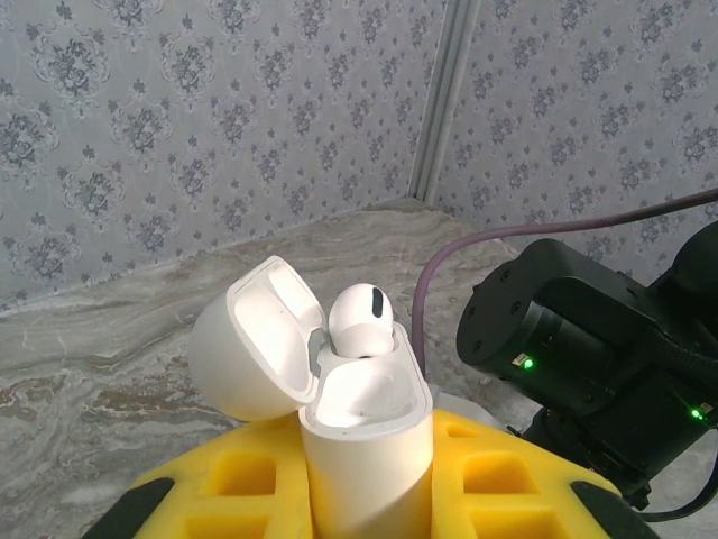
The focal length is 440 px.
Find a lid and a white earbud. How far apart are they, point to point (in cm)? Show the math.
Lid: at (255, 343), depth: about 6.3 cm
White earbud: at (360, 314), depth: about 9.2 cm
Gap in the image plane: about 1.5 cm
Depth gap = 9.2 - 6.3 = 2.9 cm
Total distance = sqrt(gap in the image plane^2 + depth gap^2) = sqrt(1.5^2 + 2.9^2) = 3.3 cm
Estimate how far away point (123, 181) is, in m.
0.500
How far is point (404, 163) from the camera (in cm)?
87.3
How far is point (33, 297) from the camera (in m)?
0.482
